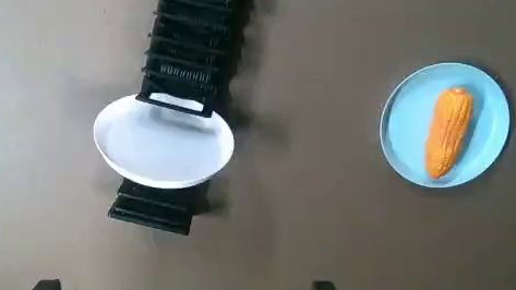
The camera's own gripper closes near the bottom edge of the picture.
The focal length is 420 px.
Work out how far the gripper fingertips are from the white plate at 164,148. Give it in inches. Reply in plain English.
The fingertips are 16.4 inches from the white plate at 164,148.
